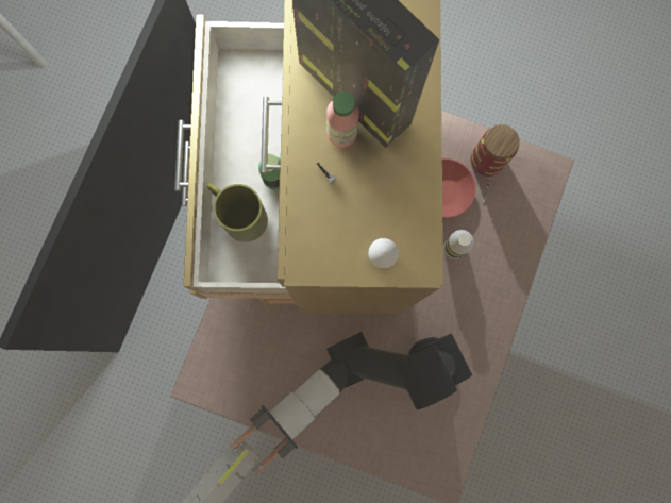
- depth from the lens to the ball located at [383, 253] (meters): 0.97
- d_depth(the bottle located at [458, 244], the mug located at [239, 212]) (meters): 0.28
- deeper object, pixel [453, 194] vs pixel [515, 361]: pixel [515, 361]
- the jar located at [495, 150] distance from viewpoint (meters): 1.54
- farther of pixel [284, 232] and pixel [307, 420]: pixel [307, 420]
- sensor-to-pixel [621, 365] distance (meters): 2.21
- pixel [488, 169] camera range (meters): 1.62
